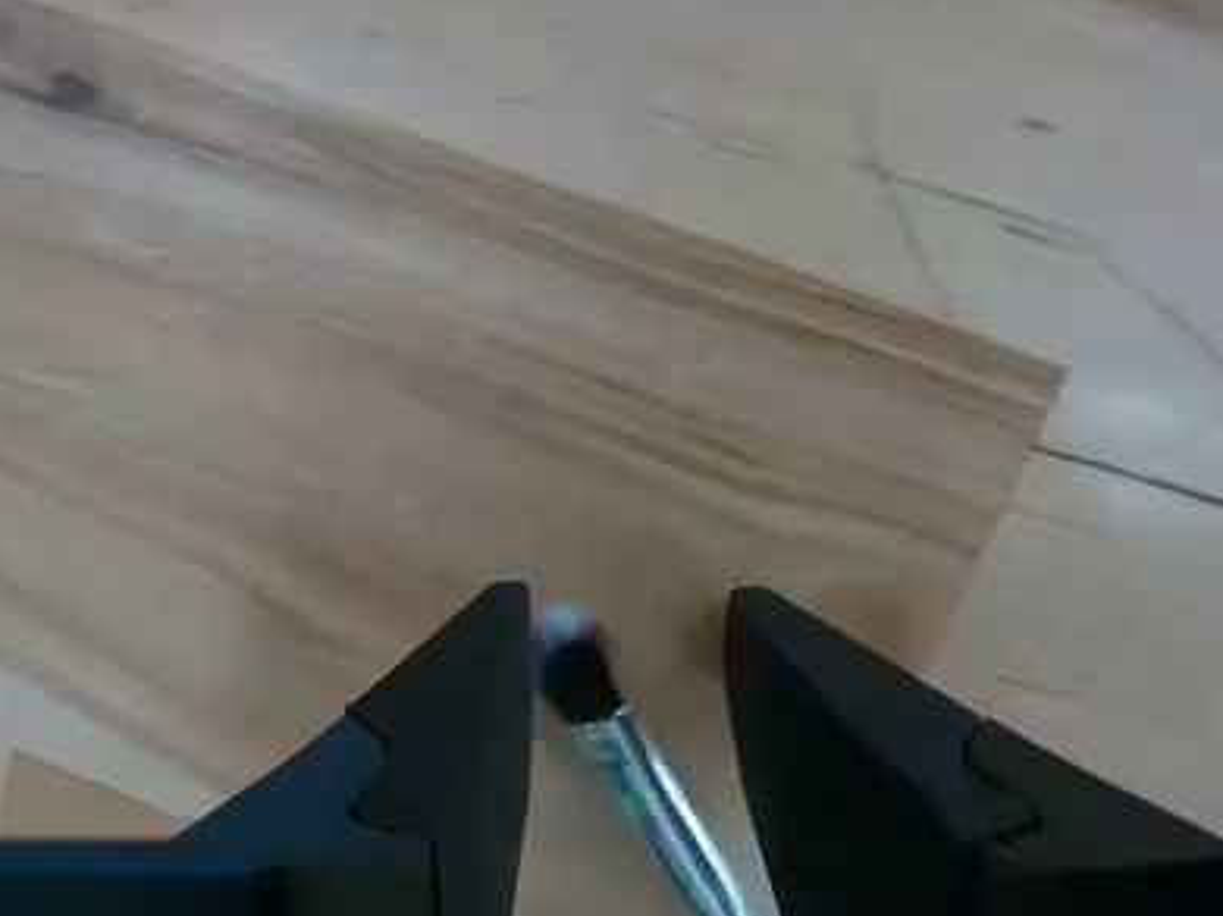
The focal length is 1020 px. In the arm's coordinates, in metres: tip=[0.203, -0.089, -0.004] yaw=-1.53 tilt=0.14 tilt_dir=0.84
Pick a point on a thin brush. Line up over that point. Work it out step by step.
Thin brush: pixel (578, 682)
Going straight down, the gripper lands at: (647, 613)
Offset right in the picture ≈ -0.008 m
Offset up in the picture ≈ -0.008 m
Picture right, in the arm's axes = (cos(yaw), sin(yaw)) = (cos(-1.53), sin(-1.53)) = (0.041, -0.999)
Picture up, in the arm's axes = (-sin(yaw), cos(yaw)) = (0.999, 0.041)
Move = offset right * picture right + offset up * picture up = -0.008 * (0.041, -0.999) + (-0.008) * (0.999, 0.041) = (-0.008, 0.008) m
Target = tip + move = (0.203, -0.089) + (-0.008, 0.008) = (0.195, -0.081) m
Distance to move = sqrt((-0.008)^2 + 0.008^2) = 0.011 m
Already lined up (within 0.02 m)? 0.011 < 0.02, so yes
